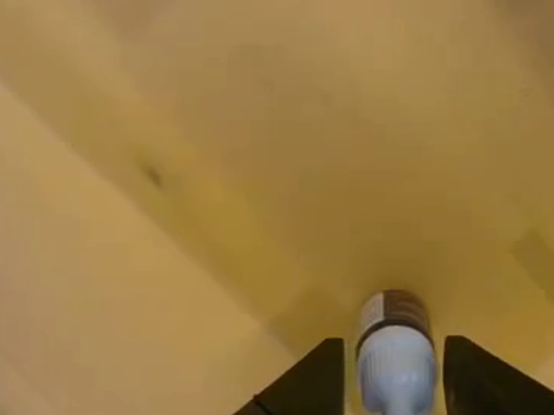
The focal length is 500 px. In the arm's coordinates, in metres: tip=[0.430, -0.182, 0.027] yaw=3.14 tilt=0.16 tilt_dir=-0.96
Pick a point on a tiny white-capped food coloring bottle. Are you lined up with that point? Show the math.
Tiny white-capped food coloring bottle: pixel (395, 363)
Going straight down, the gripper lands at: (398, 362)
Offset right in the picture ≈ -0.001 m
Offset up in the picture ≈ 0.003 m
Picture right, in the arm's axes = (cos(yaw), sin(yaw)) = (cos(3.14), sin(3.14)) = (-1.000, 0.002)
Picture up, in the arm's axes = (-sin(yaw), cos(yaw)) = (-0.002, -1.000)
Move = offset right × picture right + offset up × picture up = -0.001 × (-1.000, 0.002) + 0.003 × (-0.002, -1.000) = (0.001, -0.003) m
Target = tip + move = (0.430, -0.182) + (0.001, -0.003) = (0.431, -0.185) m
Length of the move = √(0.001² + (-0.003)²) = 0.003 m
Lined up (within 0.02 m)? 0.003 < 0.02, so yes
